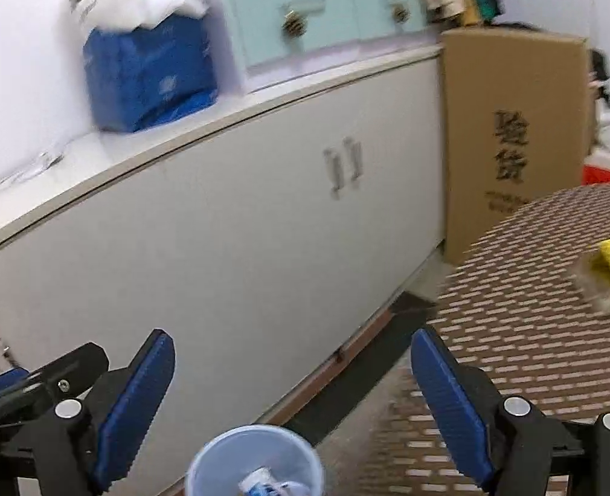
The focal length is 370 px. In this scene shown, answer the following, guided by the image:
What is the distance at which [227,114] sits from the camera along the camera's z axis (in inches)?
22.44

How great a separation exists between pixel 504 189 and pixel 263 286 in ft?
2.626

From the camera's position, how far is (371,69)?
783 mm

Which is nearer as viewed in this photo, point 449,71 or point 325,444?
point 325,444

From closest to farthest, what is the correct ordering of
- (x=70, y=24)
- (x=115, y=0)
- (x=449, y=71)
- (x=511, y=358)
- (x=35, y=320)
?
(x=511, y=358) < (x=35, y=320) < (x=115, y=0) < (x=70, y=24) < (x=449, y=71)

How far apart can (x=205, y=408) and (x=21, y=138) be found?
768mm

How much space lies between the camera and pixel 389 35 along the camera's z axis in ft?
3.054

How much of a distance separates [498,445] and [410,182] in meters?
1.038

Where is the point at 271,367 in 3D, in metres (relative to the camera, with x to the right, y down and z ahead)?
(-0.077, 0.279, 0.839)

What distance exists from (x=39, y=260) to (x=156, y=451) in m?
0.479

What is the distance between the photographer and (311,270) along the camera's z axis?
834 millimetres

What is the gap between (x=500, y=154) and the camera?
38.76 inches

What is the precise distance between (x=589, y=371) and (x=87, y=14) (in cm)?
88.4

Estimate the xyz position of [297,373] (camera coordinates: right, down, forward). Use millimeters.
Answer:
(-18, 322, 921)

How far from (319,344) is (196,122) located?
631 millimetres

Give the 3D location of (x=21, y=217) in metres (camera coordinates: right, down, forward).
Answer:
(-0.365, -0.037, 0.379)

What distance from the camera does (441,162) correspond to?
1150mm

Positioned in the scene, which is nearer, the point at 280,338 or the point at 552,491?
the point at 552,491

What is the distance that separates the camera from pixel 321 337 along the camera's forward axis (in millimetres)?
949

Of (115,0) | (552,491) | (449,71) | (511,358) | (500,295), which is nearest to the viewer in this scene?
(552,491)

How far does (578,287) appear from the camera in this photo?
0.732ft

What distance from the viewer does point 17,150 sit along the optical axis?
684 mm

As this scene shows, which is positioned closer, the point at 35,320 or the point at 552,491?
the point at 552,491
